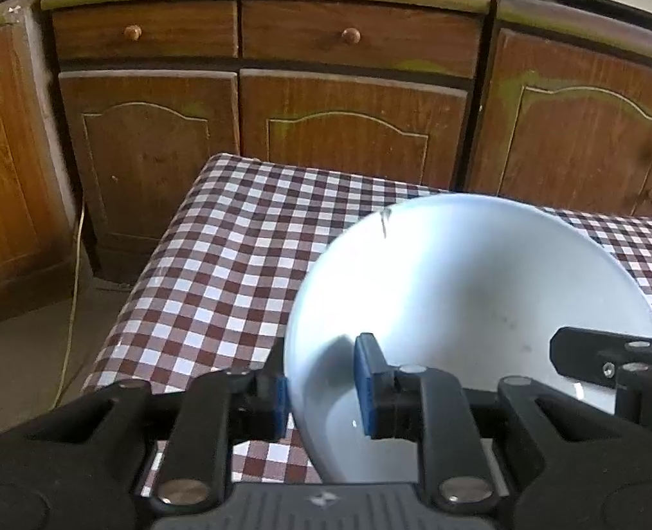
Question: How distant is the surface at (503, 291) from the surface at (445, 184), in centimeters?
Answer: It comes to 64 centimeters.

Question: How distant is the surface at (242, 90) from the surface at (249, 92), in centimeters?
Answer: It comes to 1 centimeter.

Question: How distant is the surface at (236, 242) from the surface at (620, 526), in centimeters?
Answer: It comes to 49 centimeters.

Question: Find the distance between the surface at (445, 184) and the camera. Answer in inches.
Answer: Roughly 31 inches from the viewpoint.

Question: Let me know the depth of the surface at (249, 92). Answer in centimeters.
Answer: The depth is 73 centimeters.

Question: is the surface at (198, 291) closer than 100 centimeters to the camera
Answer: yes

